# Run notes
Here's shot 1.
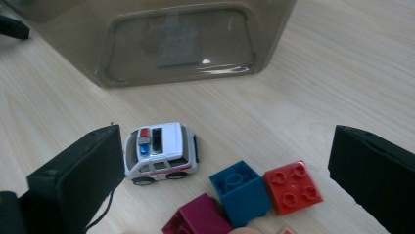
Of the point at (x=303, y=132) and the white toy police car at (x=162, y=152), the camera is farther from the point at (x=303, y=132).
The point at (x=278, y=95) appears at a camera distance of 21.5 centimeters.
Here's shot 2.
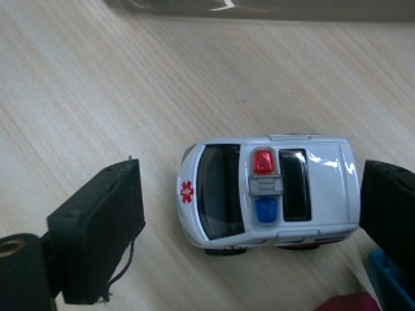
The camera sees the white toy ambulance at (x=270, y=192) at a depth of 8.1 centimeters.
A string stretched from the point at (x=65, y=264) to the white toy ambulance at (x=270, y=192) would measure 5.4 centimeters.
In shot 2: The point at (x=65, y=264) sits 6.2 centimeters from the camera.
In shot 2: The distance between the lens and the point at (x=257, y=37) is 13.1 centimeters.
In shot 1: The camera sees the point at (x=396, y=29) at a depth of 24.8 centimeters.
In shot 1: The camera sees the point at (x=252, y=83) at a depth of 22.3 centimeters.
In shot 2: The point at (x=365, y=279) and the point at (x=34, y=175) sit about 14.5 centimeters from each other.
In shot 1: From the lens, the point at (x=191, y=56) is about 24.3 centimeters away.
